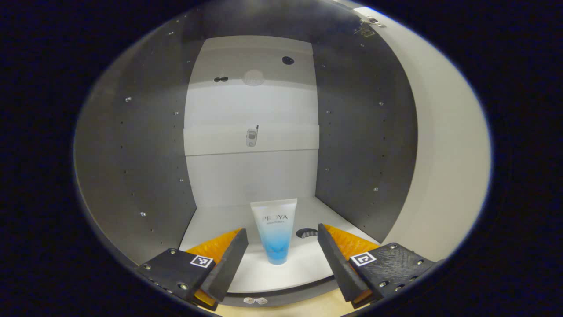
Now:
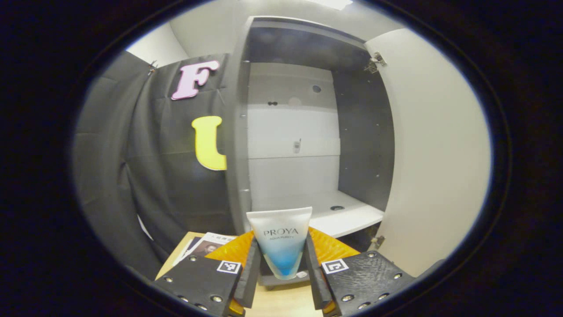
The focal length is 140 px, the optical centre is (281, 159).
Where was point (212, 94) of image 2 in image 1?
hidden
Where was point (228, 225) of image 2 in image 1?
hidden
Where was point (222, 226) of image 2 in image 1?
hidden
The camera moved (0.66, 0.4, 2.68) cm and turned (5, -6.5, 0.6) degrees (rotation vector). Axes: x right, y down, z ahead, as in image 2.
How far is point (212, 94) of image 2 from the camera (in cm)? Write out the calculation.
In image 1: hidden, so can't triangulate
Depth by eye ~ 53.4 cm
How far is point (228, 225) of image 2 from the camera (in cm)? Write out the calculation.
In image 1: hidden, so can't triangulate
Depth by eye ~ 56.5 cm
